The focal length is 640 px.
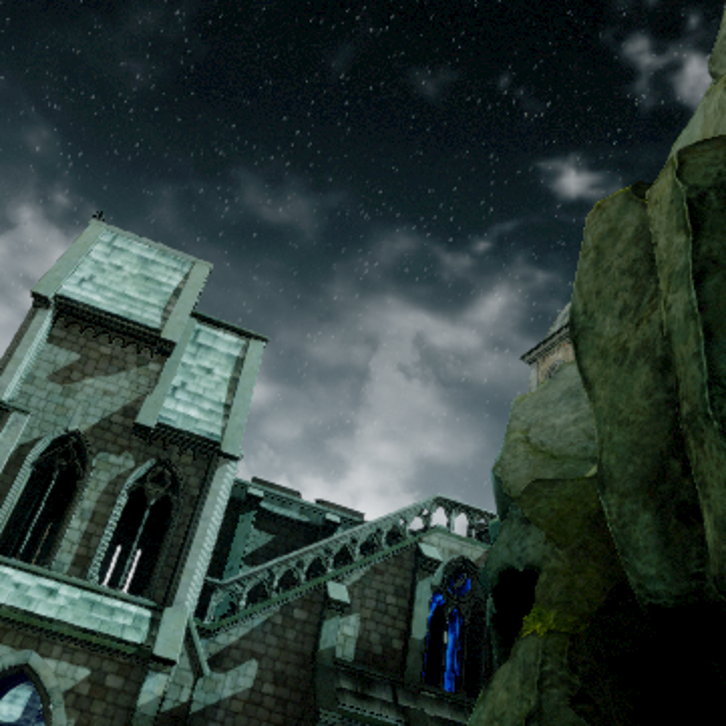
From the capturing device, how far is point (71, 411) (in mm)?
21637

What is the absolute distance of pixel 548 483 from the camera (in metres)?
10.6

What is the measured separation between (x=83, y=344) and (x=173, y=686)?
1152 centimetres

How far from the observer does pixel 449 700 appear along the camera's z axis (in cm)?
2307

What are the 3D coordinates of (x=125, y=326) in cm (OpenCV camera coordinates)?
(-887, -142, 2318)

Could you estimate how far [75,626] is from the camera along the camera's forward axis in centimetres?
1851

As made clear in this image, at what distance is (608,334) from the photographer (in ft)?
27.4

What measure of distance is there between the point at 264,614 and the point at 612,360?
17525 mm

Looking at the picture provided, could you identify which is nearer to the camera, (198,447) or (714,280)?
(714,280)

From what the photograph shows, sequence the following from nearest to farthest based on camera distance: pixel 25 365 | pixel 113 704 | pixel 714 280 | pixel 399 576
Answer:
1. pixel 714 280
2. pixel 113 704
3. pixel 25 365
4. pixel 399 576

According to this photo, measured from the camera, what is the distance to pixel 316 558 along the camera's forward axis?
1021 inches

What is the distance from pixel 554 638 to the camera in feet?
26.4

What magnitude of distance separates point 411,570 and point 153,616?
370 inches

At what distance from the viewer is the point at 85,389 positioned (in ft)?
72.6

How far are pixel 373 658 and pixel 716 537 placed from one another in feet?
63.2

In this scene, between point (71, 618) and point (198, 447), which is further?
point (198, 447)

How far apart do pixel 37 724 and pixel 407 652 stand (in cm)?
2634

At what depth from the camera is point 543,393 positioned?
53.3 ft

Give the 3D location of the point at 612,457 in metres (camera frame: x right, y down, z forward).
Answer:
(2.71, 0.99, 7.53)

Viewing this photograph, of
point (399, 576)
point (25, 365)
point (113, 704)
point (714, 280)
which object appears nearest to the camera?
point (714, 280)

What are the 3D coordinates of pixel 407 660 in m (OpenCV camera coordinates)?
(1.34, 9.80, 22.98)

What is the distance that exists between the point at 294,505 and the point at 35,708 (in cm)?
2430

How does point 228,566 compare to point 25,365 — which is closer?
point 25,365
